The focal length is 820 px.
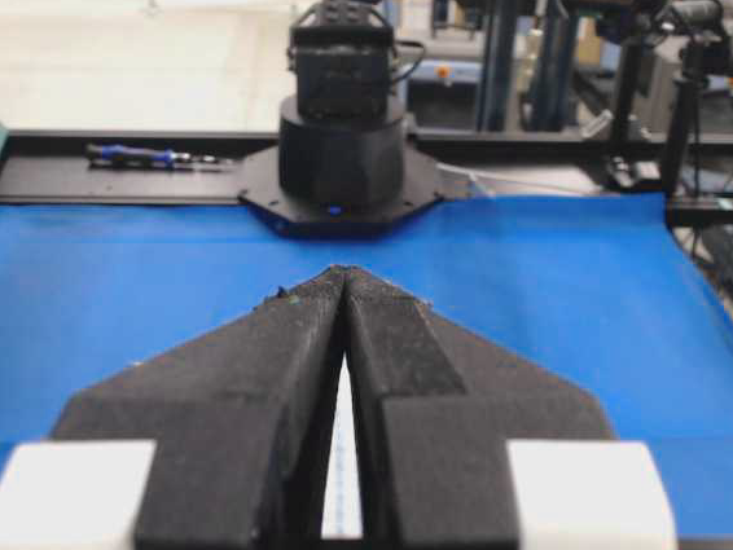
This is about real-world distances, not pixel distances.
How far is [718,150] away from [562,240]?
0.291 metres

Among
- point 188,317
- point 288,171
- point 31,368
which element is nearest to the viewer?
point 31,368

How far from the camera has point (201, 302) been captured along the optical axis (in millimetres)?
691

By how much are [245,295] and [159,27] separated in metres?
3.662

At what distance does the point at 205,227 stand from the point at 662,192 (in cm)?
47.9

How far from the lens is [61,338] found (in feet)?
0.379

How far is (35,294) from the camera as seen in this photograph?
0.692m

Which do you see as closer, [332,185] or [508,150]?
[332,185]

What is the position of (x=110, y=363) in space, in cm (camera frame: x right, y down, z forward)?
(-4.0, 1.4, 12.7)

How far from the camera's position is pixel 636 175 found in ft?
2.987

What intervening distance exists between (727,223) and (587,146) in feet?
0.640

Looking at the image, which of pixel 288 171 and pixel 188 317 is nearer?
pixel 188 317

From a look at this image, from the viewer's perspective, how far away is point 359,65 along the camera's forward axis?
0.743m

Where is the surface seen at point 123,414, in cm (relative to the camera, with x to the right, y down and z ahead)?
(-1.9, 1.1, 6.3)

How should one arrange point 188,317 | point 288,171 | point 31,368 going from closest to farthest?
point 31,368 < point 188,317 < point 288,171

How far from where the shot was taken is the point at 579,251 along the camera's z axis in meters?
0.781

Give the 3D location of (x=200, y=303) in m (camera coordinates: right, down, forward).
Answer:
(-0.140, 0.024, 0.689)

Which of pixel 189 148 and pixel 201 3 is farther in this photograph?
pixel 201 3

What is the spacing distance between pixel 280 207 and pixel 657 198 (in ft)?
1.240

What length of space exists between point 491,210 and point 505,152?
0.158 meters

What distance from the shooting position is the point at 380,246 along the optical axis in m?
0.778

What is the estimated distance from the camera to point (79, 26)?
401.9 centimetres

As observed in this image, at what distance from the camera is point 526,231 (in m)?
0.813
